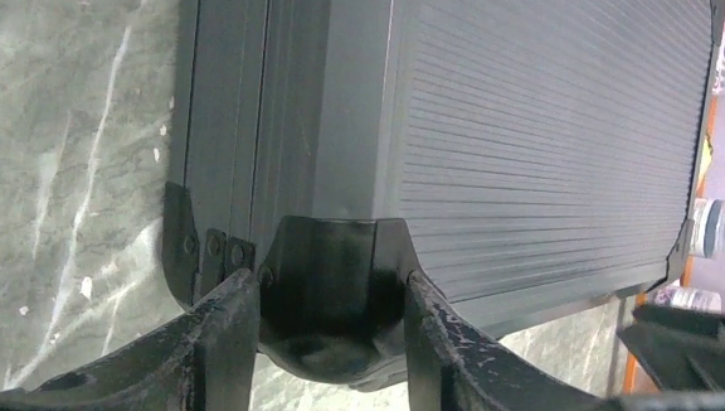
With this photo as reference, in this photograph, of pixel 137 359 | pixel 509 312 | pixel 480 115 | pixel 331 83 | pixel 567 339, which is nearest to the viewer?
pixel 137 359

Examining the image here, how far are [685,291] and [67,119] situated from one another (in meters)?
0.64

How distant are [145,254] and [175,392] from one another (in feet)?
0.43

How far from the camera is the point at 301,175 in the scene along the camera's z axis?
0.14 m

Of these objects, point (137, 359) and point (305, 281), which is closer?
point (137, 359)

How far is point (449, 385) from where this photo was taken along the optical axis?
82mm

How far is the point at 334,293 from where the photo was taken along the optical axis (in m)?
0.14

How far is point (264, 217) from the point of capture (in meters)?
0.14

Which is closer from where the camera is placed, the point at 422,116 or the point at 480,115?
the point at 422,116

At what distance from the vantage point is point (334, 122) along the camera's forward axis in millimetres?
134

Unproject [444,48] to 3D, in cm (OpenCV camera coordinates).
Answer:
(2.7, -5.1, 17.9)

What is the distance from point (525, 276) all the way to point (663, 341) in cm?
13.2

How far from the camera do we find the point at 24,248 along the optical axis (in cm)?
16.8

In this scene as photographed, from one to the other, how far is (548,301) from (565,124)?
8.3 cm

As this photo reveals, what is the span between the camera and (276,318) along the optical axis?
0.14 meters

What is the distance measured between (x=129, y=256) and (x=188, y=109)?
5.8 cm

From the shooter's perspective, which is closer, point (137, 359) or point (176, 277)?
point (137, 359)

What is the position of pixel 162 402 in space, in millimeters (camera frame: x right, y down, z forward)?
(-27, 27, 72)

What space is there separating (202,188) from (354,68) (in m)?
0.07

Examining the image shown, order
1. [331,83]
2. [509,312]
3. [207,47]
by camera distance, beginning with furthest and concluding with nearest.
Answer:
[509,312], [207,47], [331,83]

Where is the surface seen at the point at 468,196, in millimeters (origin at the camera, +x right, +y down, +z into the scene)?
(39, -3, 200)

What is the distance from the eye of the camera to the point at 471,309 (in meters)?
0.21

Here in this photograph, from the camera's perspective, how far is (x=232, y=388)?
112 mm
